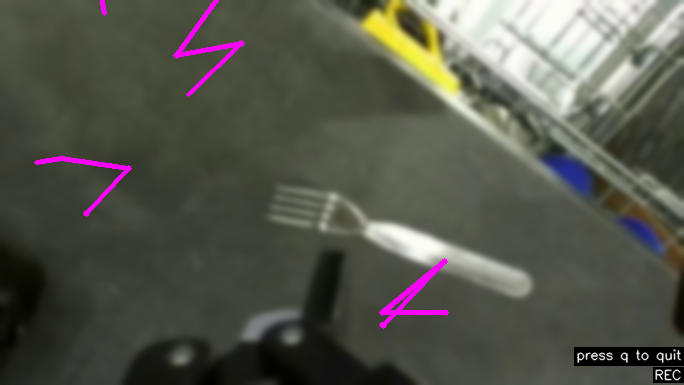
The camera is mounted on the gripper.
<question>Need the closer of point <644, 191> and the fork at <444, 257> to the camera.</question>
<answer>The fork at <444, 257></answer>
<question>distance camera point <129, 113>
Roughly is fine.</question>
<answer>0.35 meters</answer>
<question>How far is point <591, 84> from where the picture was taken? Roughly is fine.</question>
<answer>0.90 meters</answer>
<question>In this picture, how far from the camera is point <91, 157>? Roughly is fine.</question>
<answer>0.36 meters</answer>
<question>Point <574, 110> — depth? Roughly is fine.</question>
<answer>0.93 meters</answer>
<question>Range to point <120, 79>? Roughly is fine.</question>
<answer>0.34 meters</answer>
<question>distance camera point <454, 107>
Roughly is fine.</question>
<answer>0.33 meters</answer>
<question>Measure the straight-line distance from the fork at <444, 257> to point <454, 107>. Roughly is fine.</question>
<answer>0.09 meters</answer>
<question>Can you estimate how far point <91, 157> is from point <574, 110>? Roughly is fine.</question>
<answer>0.77 meters</answer>
